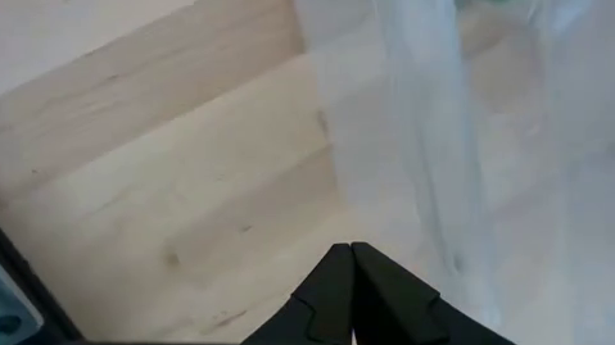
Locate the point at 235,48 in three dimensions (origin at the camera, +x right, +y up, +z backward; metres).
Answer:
(-0.037, 0.064, -0.217)

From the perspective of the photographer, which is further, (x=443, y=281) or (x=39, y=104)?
(x=443, y=281)

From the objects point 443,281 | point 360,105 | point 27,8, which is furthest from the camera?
point 443,281

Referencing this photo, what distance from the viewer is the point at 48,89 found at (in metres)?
0.197

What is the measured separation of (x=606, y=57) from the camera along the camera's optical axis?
0.273 m

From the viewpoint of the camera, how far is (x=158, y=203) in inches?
8.64

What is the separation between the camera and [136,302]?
0.225 m

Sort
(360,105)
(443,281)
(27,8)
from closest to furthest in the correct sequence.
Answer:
(27,8)
(360,105)
(443,281)

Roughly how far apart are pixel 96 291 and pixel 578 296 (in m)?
0.329

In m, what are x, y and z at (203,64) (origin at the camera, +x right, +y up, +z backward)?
(-0.053, 0.055, -0.214)

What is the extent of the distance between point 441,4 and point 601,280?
0.238 metres

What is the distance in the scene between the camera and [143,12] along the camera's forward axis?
0.203 metres

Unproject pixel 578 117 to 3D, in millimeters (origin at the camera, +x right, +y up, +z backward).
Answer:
(178, 36, -276)

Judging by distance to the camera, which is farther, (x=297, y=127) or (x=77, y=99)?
(x=297, y=127)

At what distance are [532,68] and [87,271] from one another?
0.935 ft

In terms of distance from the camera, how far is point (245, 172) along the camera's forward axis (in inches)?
9.02

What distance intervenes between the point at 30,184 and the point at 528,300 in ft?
1.059

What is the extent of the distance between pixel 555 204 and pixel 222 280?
0.747ft

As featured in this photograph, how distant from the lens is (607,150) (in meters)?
0.287

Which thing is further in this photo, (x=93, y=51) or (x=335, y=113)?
(x=335, y=113)

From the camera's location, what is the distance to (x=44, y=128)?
7.85 inches

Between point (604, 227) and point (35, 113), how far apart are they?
0.366m

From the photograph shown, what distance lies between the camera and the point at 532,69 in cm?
26.2
